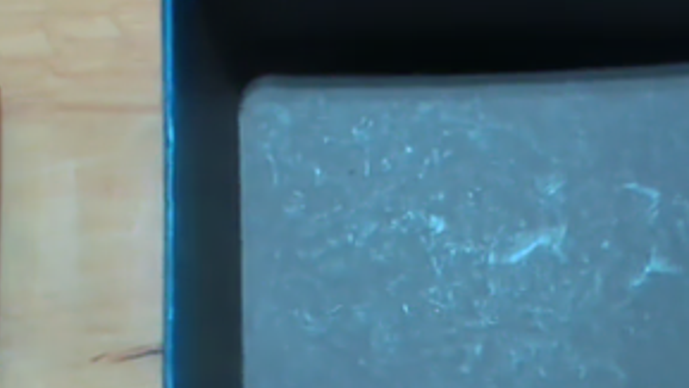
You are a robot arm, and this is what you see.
Compute the depth of point (361, 27) in camera coordinates. (Unit: centimeters)
Answer: 24 cm
If I drew a straight line from point (296, 132) to point (258, 284), how long would it be in centimeters?
Answer: 4 cm
From where this photo was taken, how far away is point (48, 334) in centimeters?
Answer: 26 cm
How much is the distance from point (361, 27) to point (48, 334) in centimeters?
Answer: 10 cm
distance from camera to point (296, 132) in centimeters?
Answer: 26 cm
Determine whether point (427, 255) is positioned at a distance of less than 20 cm from the camera. Answer yes or no.
Answer: No
Estimate the distance that separates point (156, 65) and point (289, 217). (Unit: centimeters)
Answer: 5 cm
